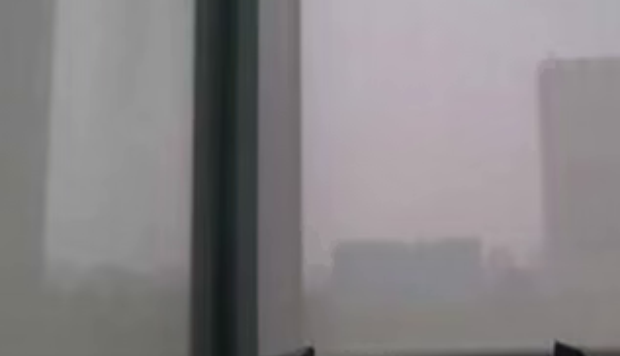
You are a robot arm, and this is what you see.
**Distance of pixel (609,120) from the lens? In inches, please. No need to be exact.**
approximately 34 inches

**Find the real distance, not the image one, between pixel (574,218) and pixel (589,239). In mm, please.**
approximately 37 millimeters

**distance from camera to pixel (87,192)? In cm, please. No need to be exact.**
approximately 105 centimeters

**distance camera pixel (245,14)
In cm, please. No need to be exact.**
approximately 104 centimeters

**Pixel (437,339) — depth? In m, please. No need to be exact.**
approximately 0.88 meters

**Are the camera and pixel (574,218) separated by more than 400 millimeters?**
yes

